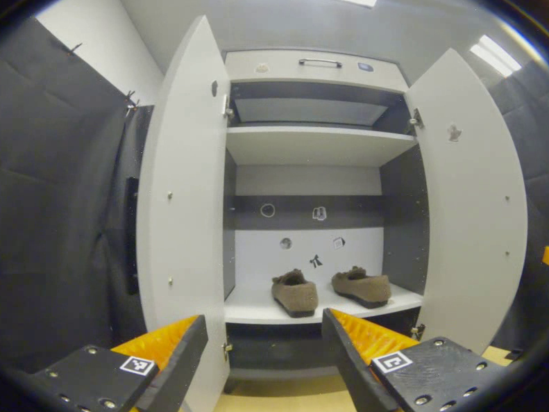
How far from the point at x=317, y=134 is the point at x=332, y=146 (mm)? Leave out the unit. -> 98
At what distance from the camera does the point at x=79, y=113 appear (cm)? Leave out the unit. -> 67.6
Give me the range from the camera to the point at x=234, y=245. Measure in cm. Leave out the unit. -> 68.8
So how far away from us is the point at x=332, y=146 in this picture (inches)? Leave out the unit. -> 22.2
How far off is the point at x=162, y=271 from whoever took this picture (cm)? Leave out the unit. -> 19.0
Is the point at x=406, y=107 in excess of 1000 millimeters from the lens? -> No
